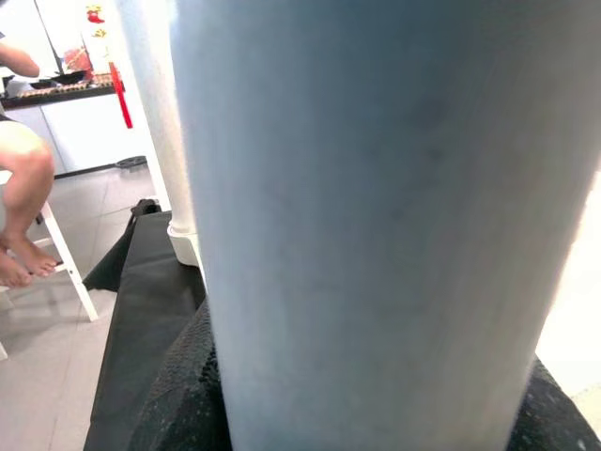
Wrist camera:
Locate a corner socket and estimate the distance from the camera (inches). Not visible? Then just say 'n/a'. n/a
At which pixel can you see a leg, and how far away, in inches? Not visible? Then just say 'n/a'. <376, 216>, 1.8 in
